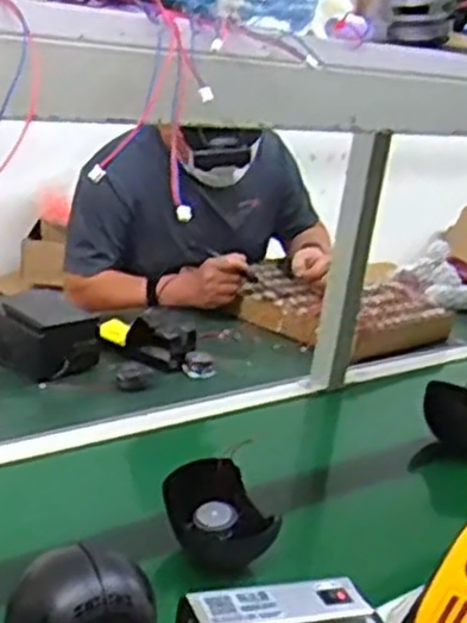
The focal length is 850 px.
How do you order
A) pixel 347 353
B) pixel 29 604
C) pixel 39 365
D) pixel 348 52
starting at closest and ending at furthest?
pixel 348 52 → pixel 29 604 → pixel 39 365 → pixel 347 353

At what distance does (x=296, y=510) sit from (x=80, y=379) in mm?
374

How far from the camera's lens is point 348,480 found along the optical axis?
1.25 m

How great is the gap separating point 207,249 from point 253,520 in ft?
3.28

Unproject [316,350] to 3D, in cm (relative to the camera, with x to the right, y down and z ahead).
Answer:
(13.2, 6.4, 138.3)

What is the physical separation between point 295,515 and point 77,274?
0.70m

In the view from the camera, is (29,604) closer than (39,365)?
Yes

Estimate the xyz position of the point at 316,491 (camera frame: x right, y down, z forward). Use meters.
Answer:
(0.121, 0.268, 1.258)

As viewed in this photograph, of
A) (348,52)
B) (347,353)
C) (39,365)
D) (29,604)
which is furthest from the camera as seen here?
(347,353)

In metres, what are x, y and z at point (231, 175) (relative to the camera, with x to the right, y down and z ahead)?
(-0.008, -0.261, 1.665)

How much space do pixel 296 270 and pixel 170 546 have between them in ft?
2.92

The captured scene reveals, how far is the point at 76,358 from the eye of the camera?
127.6 centimetres

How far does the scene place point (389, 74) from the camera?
1.962ft

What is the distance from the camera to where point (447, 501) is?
118.3 cm

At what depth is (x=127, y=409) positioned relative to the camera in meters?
1.18

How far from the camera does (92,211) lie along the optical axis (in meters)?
1.65

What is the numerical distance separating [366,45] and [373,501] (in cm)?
75.3

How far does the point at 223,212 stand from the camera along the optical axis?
1830 mm

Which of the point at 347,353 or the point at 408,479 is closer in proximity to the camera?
the point at 408,479

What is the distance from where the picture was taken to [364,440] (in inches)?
54.97

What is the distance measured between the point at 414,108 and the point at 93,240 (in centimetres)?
109.1

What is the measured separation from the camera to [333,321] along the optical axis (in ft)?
4.50
